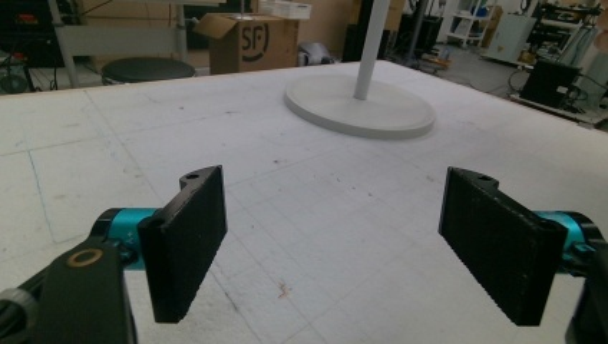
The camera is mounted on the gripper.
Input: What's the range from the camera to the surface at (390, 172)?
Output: About 30 cm from the camera.
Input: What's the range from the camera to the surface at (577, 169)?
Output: About 37 cm from the camera.
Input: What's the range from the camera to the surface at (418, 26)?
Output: About 314 cm from the camera.
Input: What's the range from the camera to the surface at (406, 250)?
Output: About 21 cm from the camera.
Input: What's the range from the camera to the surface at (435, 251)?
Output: About 22 cm from the camera.
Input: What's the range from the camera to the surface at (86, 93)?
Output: About 37 cm from the camera.
